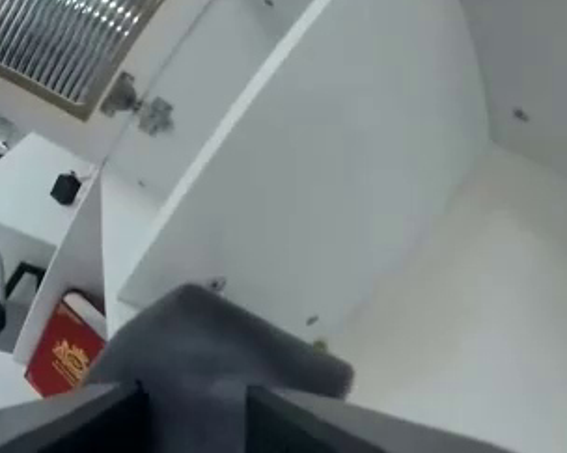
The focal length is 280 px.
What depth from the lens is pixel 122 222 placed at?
243 mm

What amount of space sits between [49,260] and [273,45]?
3.367 ft

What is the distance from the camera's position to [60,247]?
1.173 feet

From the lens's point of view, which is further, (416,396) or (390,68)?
(416,396)

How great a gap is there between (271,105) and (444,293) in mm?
240

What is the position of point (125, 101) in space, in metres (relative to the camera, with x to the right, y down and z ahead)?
(-0.198, -0.171, 0.316)

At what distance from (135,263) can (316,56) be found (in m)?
0.14

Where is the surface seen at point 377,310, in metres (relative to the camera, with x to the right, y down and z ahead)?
(0.100, 0.085, 0.294)

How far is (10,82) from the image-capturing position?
8.72 inches

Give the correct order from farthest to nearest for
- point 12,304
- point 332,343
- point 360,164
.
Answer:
point 12,304
point 332,343
point 360,164

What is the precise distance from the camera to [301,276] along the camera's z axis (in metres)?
0.22

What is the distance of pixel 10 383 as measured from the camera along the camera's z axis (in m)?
0.35

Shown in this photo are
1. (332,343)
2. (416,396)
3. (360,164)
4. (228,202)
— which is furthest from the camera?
(332,343)

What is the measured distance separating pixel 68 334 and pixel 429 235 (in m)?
0.55

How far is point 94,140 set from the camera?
31.4 centimetres

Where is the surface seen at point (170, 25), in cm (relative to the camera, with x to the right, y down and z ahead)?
(-12.8, -26.4, 30.2)

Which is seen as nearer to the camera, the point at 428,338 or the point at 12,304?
the point at 428,338

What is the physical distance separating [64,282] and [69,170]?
1.37m

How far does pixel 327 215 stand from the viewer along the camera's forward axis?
0.643 ft

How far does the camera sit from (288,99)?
0.14m

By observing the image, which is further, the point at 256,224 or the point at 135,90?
the point at 135,90

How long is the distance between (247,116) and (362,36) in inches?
3.15

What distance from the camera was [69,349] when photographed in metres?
0.38
